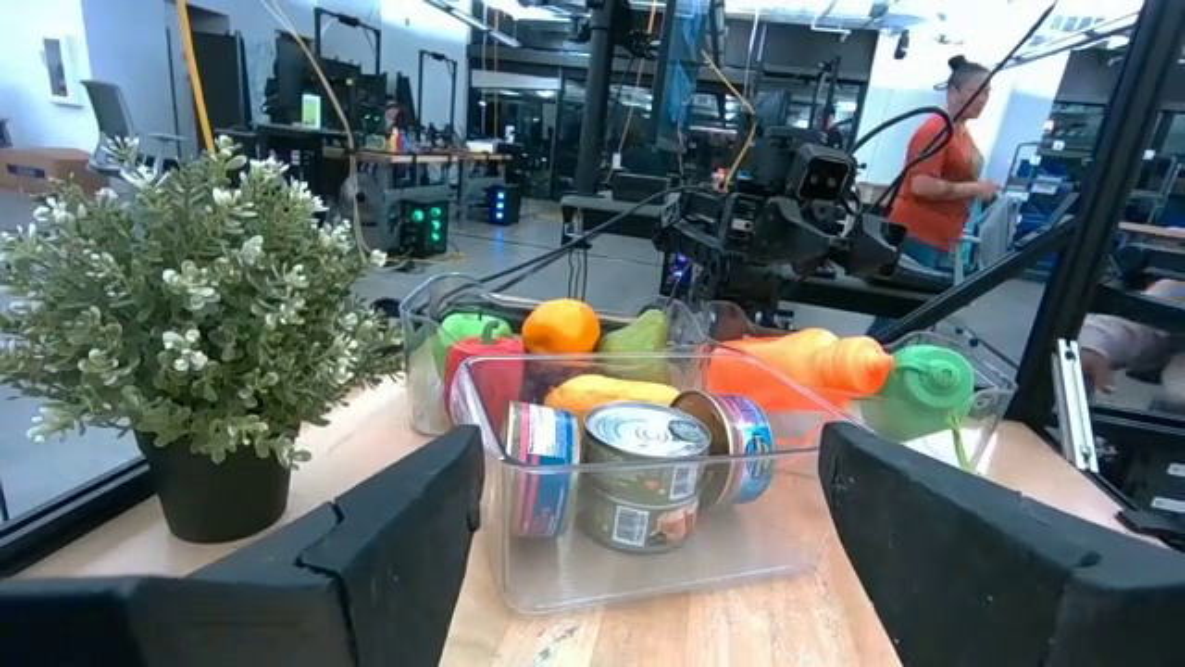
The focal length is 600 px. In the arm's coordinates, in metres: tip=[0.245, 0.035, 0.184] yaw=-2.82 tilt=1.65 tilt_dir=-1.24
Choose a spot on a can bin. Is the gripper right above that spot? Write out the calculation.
Can bin: at (630, 484)
Going straight down, the gripper lands: below the picture
Error right in the picture ≈ 0.018 m
Error up in the picture ≈ 0.187 m
Picture right, in the arm's axes = (cos(yaw), sin(yaw)) = (cos(-2.82), sin(-2.82)) = (-0.949, -0.316)
Picture up, in the arm's axes = (-sin(yaw), cos(yaw)) = (0.316, -0.949)
Move = error right · picture right + error up · picture up = 0.018 · (-0.949, -0.316) + 0.187 · (0.316, -0.949) = (0.042, -0.183) m
Target = tip + move = (0.245, 0.035) + (0.042, -0.183) = (0.287, -0.148) m
Length of the move = √(0.042² + (-0.183)²) = 0.188 m
Lined up (within 0.02 m)? 0.188 ≥ 0.02, so no
